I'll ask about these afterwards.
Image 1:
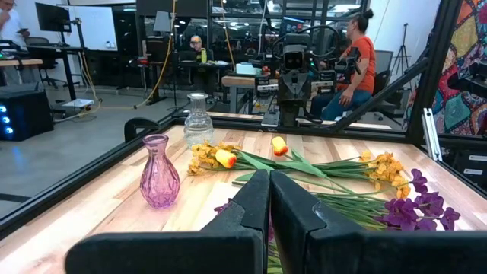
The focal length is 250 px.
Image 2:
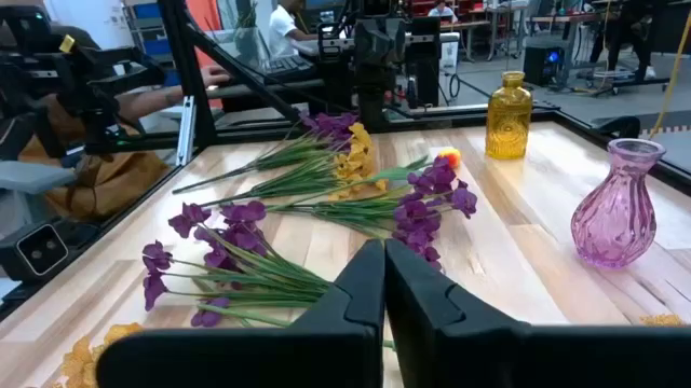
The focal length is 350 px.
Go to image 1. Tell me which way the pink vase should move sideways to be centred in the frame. right
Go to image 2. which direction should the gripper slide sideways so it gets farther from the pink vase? left
